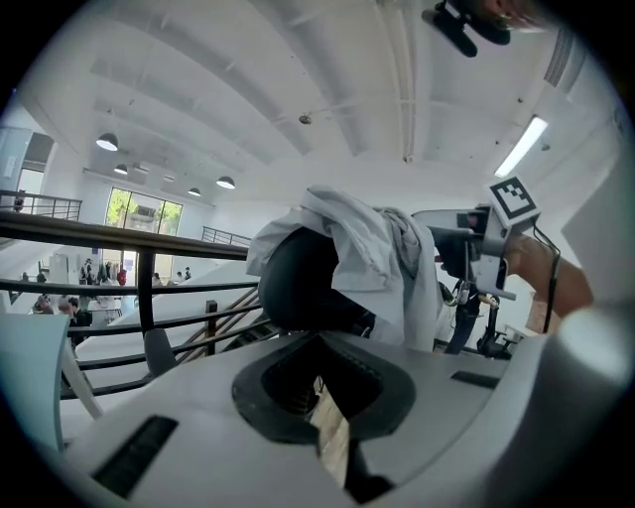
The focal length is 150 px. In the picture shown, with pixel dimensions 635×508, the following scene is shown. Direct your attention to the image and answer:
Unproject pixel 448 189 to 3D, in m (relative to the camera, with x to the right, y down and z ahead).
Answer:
(2.487, -1.253, 2.129)

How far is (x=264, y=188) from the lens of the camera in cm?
457.8

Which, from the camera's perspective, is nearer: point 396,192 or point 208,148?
point 396,192

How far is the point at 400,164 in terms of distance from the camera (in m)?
2.582

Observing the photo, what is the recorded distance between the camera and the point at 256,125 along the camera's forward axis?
2.720 meters

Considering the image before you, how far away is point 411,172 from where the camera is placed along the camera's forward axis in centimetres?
248.5

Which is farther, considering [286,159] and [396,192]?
[286,159]

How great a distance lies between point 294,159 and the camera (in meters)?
3.943

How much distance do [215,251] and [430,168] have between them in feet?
11.787

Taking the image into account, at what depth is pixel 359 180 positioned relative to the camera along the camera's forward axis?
3.046 m

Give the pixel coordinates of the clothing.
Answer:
(382, 259)

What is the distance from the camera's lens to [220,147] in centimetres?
337.5

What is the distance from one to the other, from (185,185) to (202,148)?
2663mm

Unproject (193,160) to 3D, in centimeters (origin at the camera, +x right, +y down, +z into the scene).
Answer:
(-426.9, -333.3, 381.6)

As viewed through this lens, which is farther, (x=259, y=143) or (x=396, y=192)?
(x=259, y=143)

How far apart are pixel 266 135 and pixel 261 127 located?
0.911ft

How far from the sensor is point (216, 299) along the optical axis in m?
2.146

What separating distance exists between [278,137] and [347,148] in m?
1.784
